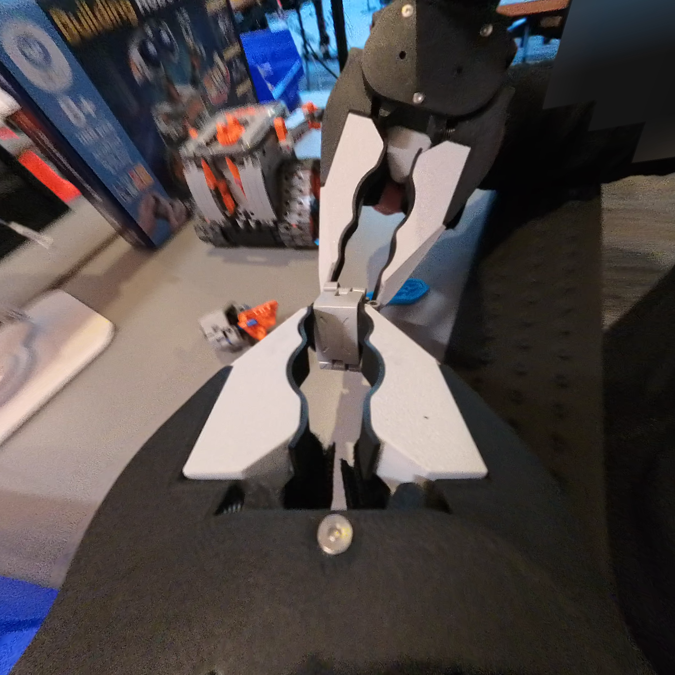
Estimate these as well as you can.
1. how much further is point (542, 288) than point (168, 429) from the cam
0.155 metres.
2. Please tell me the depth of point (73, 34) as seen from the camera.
0.266 metres.
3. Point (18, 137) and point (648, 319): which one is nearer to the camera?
Point (648, 319).
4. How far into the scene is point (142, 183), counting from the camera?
0.353 metres.
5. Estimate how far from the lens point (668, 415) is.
0.168 metres.
